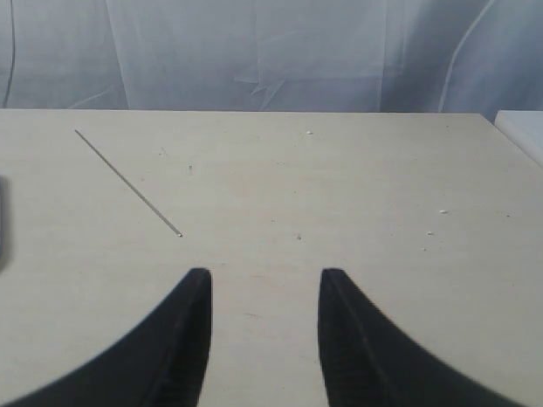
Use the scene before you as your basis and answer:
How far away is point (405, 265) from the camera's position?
39.7 centimetres

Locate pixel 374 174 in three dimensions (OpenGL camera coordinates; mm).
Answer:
(125, 36, -526)

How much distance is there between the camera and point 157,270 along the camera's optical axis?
382mm

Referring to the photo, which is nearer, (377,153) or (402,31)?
(377,153)

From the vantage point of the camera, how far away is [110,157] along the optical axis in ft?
1.770

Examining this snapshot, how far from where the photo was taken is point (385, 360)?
7.6 cm

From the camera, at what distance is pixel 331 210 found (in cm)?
46.3

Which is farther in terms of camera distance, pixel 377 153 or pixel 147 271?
pixel 377 153

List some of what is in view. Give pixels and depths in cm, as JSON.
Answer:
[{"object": "skewer", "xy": [127, 182], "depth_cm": 49.4}]

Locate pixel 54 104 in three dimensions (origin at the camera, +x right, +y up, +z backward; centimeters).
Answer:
(-38.1, 17.4, -75.4)

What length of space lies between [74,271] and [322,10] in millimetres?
531

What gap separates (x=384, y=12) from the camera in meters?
0.678

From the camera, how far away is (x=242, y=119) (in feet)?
2.123

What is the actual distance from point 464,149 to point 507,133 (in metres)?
0.100

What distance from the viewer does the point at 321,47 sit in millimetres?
704

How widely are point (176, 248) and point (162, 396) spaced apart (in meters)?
0.346

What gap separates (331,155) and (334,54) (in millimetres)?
238

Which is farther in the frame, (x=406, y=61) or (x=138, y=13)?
(x=406, y=61)
